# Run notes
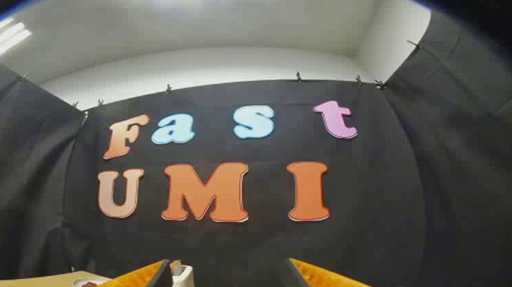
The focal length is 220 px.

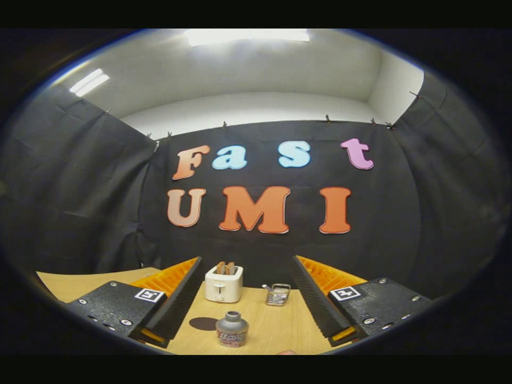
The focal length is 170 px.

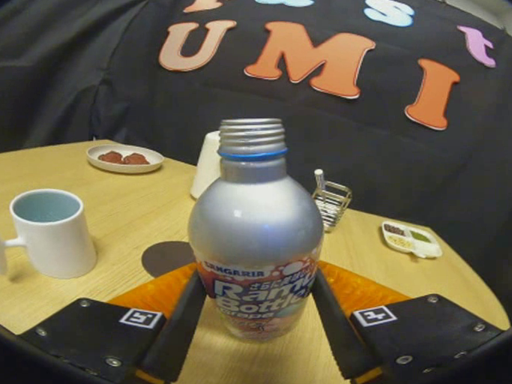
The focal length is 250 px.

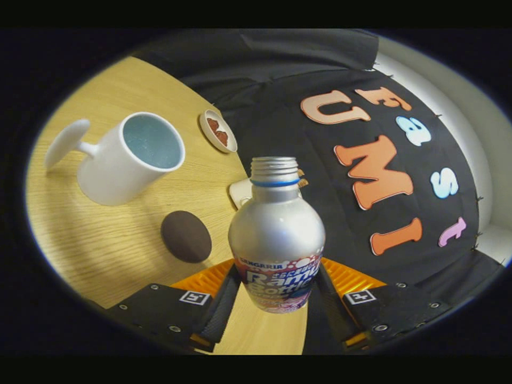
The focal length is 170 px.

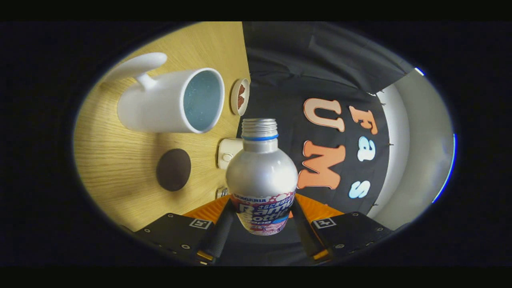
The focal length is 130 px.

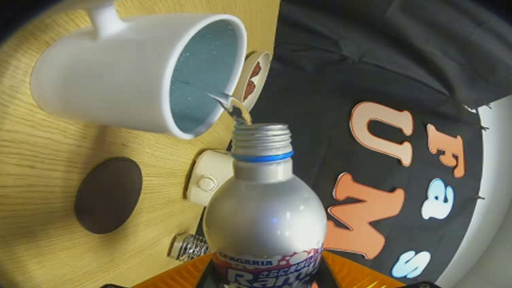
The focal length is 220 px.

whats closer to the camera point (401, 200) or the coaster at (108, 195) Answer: The coaster at (108, 195) is in front.
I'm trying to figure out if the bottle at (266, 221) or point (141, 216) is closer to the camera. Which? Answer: I'd say the bottle at (266, 221).
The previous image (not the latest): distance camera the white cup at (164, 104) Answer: Depth: 7 cm.
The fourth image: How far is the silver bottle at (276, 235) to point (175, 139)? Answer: Around 15 cm.
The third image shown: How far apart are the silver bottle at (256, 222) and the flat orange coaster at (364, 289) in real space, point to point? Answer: Roughly 7 cm.
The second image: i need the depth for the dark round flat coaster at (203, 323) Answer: I'd estimate 40 cm.
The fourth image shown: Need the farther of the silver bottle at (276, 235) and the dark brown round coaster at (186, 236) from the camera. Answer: the dark brown round coaster
